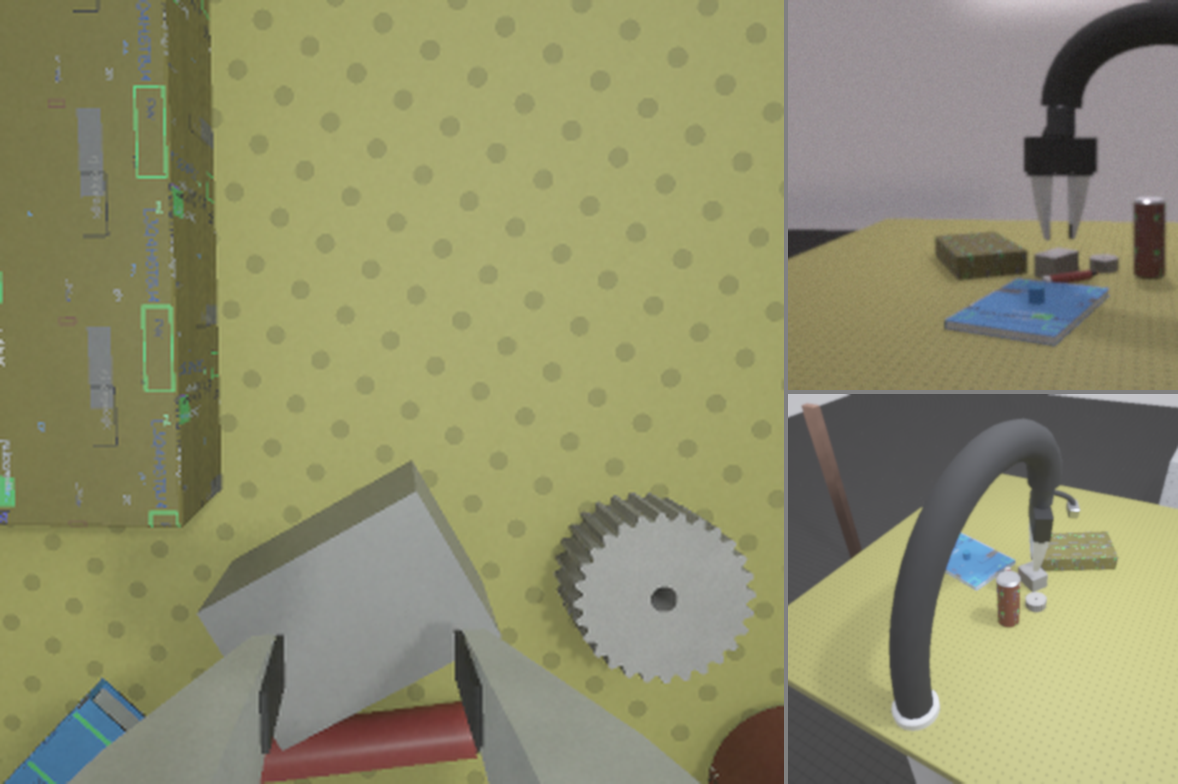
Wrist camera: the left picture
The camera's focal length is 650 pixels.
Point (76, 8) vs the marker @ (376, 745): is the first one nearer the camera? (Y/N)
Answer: Y.
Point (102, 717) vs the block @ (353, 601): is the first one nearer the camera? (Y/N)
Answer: N.
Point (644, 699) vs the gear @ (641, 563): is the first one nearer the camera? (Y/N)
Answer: N.
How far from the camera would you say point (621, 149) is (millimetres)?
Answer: 202 mm.
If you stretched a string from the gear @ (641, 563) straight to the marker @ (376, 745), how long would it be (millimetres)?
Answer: 100 mm.
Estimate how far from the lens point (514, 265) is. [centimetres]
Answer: 20.6 cm.
